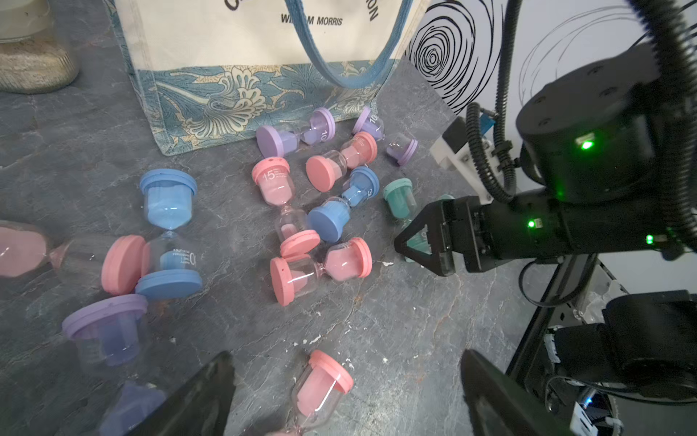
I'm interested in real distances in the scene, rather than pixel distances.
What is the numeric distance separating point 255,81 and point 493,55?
54.5 centimetres

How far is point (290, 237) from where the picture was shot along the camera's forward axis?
239 millimetres

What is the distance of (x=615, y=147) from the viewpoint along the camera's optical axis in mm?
131

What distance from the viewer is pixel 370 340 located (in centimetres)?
26.2

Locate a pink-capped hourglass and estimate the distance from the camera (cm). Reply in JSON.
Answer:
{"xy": [324, 380], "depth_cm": 19.9}

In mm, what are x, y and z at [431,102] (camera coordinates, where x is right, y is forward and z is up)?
(195, 557, 251)

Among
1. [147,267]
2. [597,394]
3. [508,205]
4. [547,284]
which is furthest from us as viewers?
[547,284]

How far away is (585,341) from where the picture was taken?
306 millimetres

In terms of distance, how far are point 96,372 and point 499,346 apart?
0.42 m

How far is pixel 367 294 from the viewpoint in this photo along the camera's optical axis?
28.4 cm

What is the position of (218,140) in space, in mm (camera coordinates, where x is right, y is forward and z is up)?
(-151, 288, 88)

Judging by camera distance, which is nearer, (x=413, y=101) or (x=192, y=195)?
(x=192, y=195)

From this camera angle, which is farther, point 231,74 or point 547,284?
point 547,284

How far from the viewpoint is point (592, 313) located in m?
0.42

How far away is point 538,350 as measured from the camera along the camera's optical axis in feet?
1.09

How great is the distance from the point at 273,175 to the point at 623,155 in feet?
0.86

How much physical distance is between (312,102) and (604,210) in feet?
0.99

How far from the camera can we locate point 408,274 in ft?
1.05
